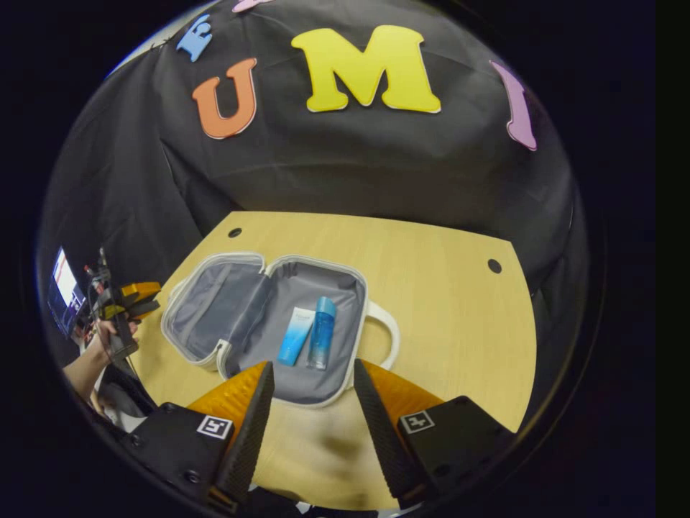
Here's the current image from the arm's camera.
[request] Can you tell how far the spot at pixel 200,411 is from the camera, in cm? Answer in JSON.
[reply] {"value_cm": 6.9}
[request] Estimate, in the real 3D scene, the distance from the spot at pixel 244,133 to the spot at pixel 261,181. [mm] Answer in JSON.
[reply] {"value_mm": 193}
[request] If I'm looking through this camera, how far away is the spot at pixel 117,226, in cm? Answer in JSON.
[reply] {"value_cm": 60.2}
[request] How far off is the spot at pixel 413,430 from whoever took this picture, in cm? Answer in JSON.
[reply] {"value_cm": 6.3}
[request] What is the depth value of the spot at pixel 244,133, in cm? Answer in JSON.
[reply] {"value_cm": 56.3}
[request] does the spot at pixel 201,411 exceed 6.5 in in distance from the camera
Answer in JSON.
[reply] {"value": false}
